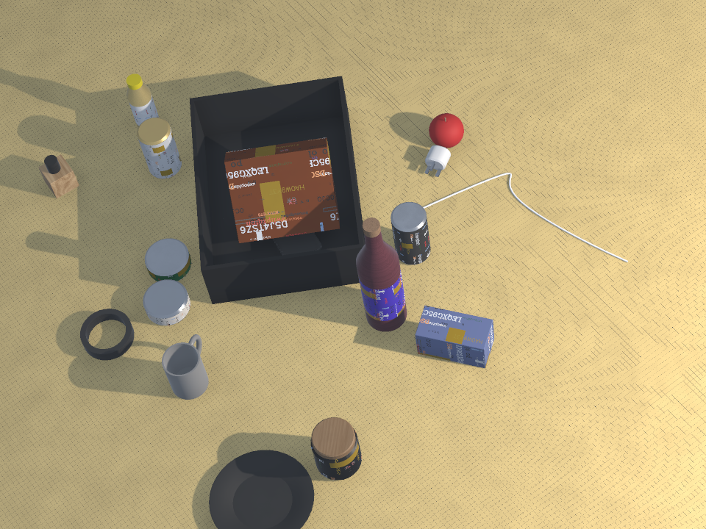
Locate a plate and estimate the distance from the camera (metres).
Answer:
[262, 492], 2.982 metres

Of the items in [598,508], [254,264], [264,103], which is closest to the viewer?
[598,508]

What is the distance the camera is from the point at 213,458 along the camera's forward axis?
3032 mm

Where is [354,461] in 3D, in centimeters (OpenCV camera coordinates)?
(0.3, 34.2, 295.0)

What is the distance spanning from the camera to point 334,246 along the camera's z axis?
3.240m

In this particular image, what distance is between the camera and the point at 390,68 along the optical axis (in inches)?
136.09

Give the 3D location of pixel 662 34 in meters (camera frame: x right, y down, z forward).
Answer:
(0.624, -0.464, 3.431)

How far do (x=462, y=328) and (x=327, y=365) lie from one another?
262 millimetres

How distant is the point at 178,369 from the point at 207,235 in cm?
26.9

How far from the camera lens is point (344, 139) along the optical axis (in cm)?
337.1

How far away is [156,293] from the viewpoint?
3187 millimetres

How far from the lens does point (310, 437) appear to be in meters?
3.033

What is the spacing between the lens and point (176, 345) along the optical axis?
3.061 metres

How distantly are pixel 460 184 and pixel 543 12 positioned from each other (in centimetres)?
45.6

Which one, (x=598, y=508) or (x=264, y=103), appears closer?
(x=598, y=508)

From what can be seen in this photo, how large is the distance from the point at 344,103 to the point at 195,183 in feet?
1.072

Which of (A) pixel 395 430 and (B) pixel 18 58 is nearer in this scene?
(A) pixel 395 430

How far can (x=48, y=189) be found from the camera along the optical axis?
133.24 inches

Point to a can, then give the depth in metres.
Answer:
[166, 302], 3.174 metres
